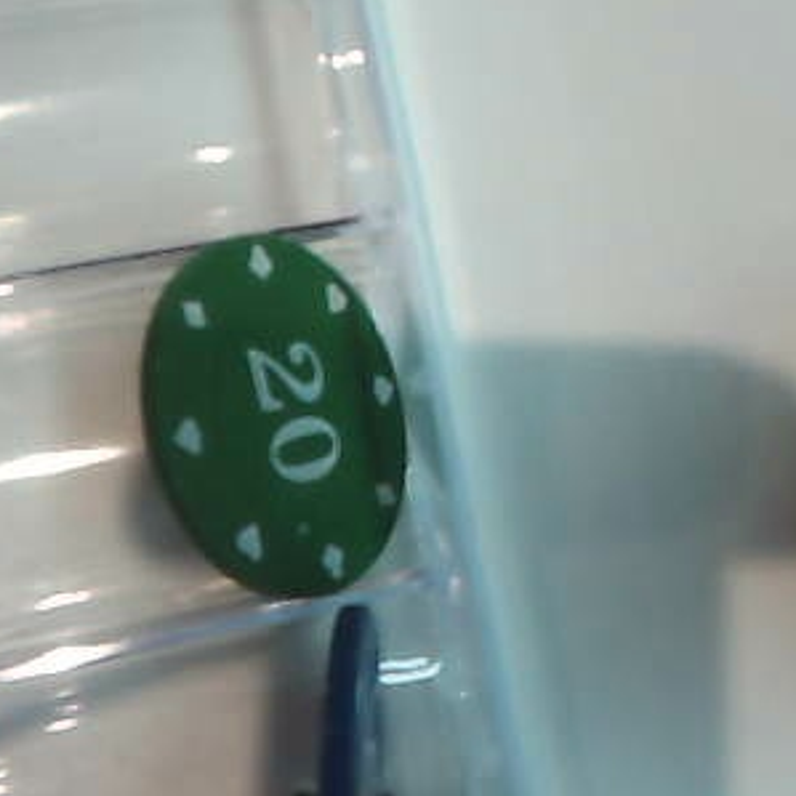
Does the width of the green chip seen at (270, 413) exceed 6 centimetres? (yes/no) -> No
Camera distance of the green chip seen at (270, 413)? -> 13.1 centimetres
